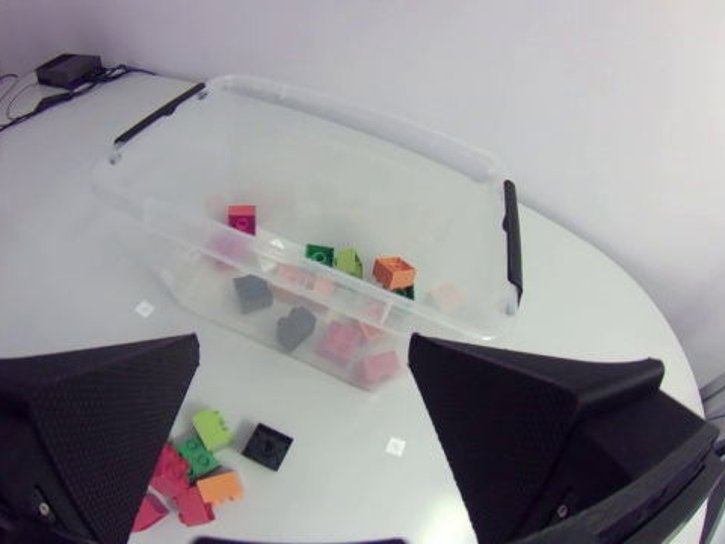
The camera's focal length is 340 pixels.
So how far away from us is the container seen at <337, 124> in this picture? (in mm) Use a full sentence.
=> From the lens, the container seen at <337, 124> is about 288mm away.
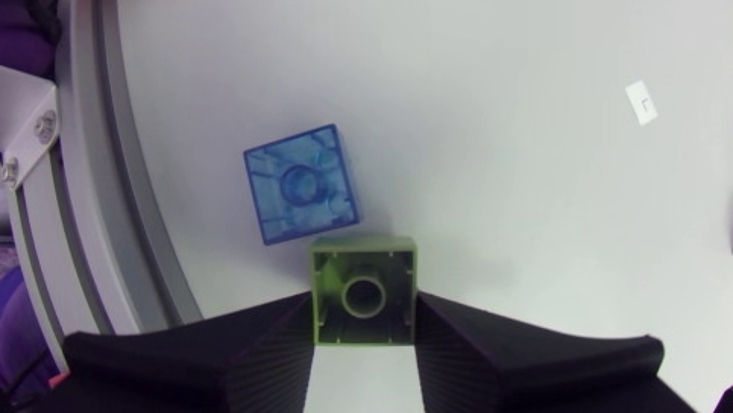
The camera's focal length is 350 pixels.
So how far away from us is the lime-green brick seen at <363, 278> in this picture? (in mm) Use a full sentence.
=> From the lens, the lime-green brick seen at <363, 278> is about 96mm away.
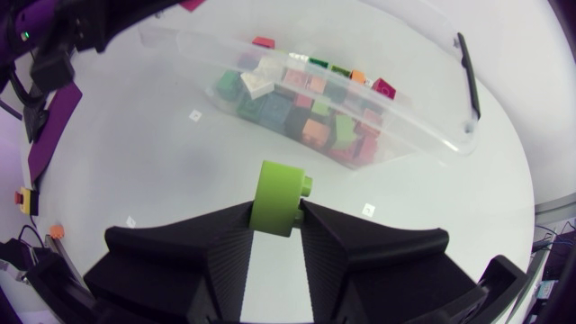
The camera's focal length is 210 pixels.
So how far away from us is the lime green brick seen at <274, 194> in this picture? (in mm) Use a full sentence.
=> From the lens, the lime green brick seen at <274, 194> is about 81mm away.
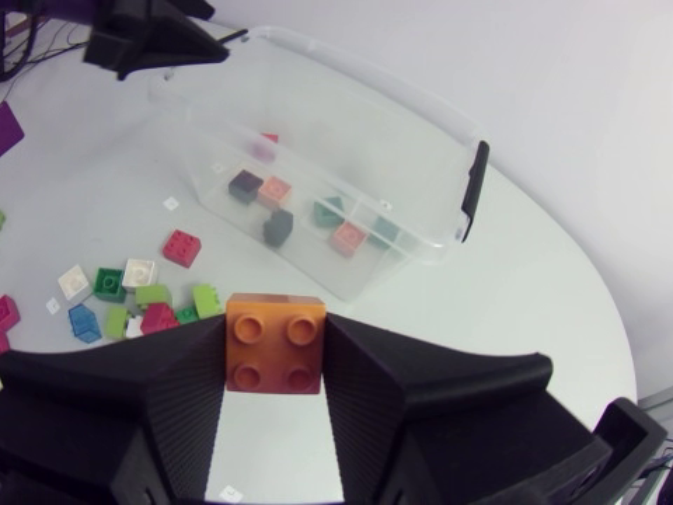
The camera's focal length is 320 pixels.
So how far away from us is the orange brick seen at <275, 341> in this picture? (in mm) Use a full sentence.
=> From the lens, the orange brick seen at <275, 341> is about 93mm away.
